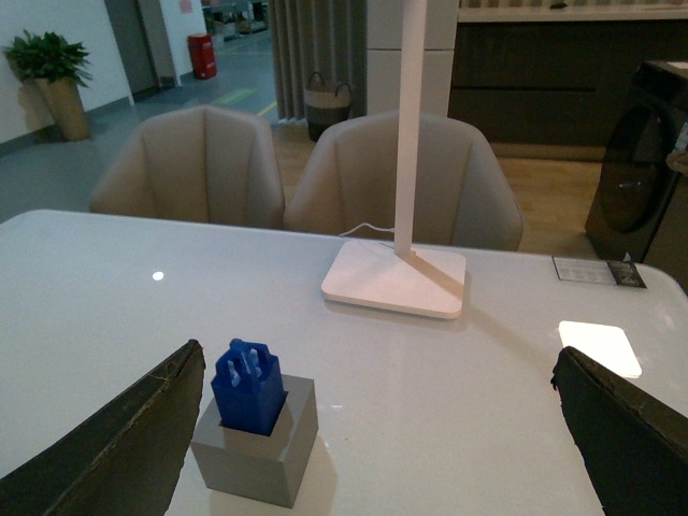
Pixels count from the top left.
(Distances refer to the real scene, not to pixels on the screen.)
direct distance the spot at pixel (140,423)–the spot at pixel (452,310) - 57.3 centimeters
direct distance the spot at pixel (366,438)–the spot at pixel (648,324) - 45.4 centimeters
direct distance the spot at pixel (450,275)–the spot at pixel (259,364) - 40.4 centimeters
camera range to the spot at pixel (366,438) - 46.1 centimeters
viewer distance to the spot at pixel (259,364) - 36.0 centimeters
